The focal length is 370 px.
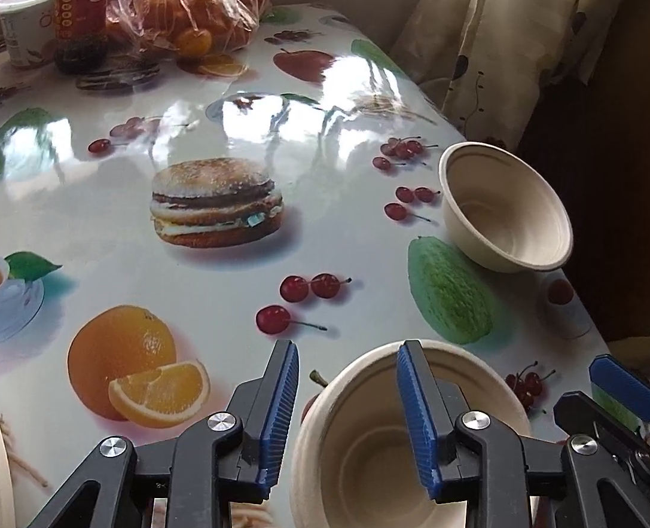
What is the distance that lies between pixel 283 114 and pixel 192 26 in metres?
0.147

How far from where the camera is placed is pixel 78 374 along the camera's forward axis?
159 millimetres

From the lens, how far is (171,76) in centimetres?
31.7

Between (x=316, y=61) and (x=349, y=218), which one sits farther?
(x=316, y=61)

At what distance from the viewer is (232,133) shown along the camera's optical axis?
0.292m

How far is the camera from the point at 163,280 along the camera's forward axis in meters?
0.205

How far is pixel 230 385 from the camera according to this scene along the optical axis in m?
0.184

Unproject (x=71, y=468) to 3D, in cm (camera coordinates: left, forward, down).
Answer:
(12.9, 13.1, 10.3)

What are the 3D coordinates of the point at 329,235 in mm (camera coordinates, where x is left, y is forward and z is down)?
(-3, 260, -20)

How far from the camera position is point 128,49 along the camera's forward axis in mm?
319

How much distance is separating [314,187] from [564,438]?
27.8 centimetres

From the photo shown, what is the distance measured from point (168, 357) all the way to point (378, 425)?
0.385 feet

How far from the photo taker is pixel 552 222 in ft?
0.909

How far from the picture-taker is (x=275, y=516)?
0.497 ft

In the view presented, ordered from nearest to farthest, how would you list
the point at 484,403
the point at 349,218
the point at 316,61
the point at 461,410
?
the point at 461,410, the point at 484,403, the point at 349,218, the point at 316,61

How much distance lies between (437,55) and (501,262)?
58.7cm

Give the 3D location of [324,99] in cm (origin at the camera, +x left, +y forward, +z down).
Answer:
(0.2, 36.0, -17.2)

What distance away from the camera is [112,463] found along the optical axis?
2.48 inches

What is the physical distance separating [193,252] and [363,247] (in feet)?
0.385

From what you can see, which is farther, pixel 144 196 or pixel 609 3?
pixel 609 3

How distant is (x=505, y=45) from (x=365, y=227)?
0.423m

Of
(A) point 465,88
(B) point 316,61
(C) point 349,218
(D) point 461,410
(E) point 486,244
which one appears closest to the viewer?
(D) point 461,410

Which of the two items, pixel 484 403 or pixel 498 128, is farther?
pixel 498 128
